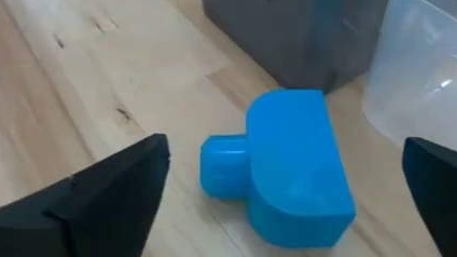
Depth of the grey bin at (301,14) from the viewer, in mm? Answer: 168 millimeters
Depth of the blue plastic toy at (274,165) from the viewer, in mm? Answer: 139 millimeters
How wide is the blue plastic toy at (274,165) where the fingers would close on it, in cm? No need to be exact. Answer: 6 centimeters
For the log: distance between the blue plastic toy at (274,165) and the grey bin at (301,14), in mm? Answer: 73 millimeters
